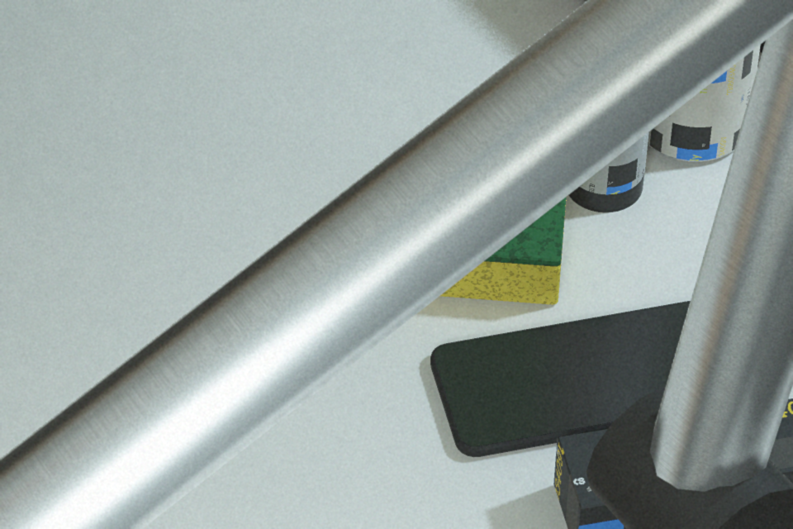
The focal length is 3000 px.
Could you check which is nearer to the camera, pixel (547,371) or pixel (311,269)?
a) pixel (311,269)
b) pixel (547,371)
a
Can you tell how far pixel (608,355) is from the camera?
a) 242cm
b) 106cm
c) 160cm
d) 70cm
c
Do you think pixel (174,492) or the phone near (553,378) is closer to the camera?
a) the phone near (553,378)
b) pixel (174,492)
b
